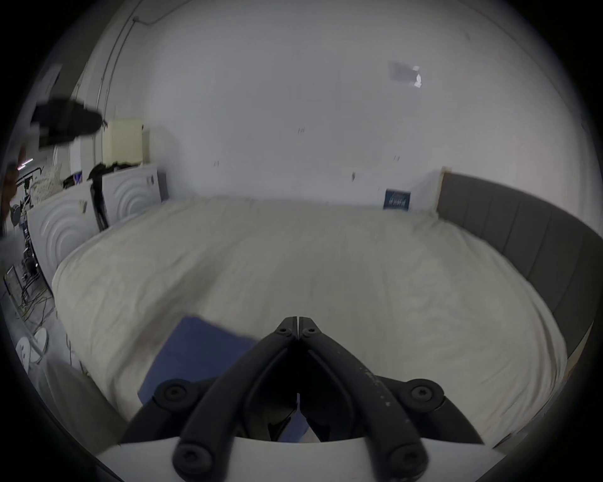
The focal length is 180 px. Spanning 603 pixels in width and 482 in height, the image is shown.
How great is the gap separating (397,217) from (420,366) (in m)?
0.763

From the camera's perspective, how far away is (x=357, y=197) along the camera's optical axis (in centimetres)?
109.8

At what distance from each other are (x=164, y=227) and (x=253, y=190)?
69.4 centimetres

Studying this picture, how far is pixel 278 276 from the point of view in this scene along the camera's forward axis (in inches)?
15.62

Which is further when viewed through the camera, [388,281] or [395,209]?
[395,209]

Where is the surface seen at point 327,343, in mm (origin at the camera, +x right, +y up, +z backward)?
(12, -49, -76)

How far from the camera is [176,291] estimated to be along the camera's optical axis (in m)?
0.321

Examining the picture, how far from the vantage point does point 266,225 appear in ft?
2.209

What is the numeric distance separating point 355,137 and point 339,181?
0.986 ft

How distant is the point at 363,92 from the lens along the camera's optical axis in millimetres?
802

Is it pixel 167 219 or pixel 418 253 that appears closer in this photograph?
pixel 418 253

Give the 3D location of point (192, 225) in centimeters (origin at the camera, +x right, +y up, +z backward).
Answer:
(-46.2, 6.7, -66.1)

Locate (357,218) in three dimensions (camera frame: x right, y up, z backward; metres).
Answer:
(0.252, 0.104, -0.776)

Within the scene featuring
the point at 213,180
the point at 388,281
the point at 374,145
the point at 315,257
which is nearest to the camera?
the point at 388,281

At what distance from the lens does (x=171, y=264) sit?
408mm

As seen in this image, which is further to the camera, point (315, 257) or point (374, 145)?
point (374, 145)

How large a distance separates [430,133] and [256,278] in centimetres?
128.6

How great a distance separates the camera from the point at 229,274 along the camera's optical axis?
39.2 centimetres

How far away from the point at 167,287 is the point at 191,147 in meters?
1.321

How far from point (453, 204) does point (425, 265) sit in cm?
62.7

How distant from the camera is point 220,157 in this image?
3.742ft

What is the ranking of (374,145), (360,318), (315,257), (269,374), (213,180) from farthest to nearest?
(213,180)
(374,145)
(315,257)
(360,318)
(269,374)

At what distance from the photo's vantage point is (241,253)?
0.477m
